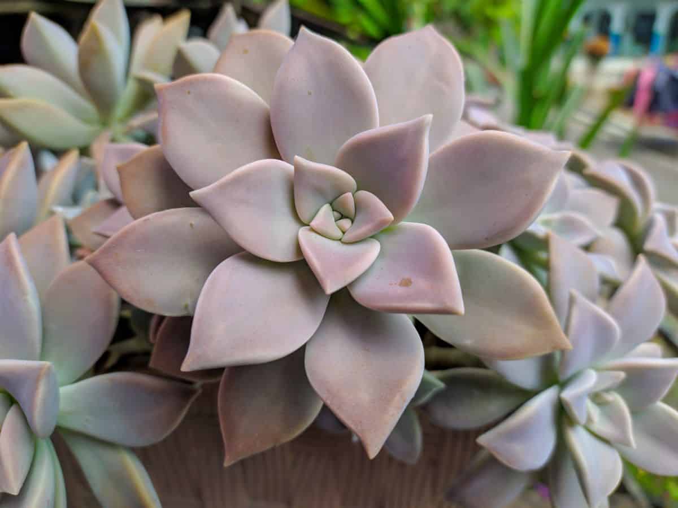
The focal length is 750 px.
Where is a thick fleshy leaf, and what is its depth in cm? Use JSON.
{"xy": [365, 367], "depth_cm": 18.1}
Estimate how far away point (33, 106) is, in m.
0.26
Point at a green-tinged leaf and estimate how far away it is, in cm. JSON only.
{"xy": [474, 398], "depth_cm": 21.8}
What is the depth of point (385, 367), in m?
0.18
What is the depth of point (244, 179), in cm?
18.1
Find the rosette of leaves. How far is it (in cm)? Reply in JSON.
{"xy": [328, 230], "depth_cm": 19.2}
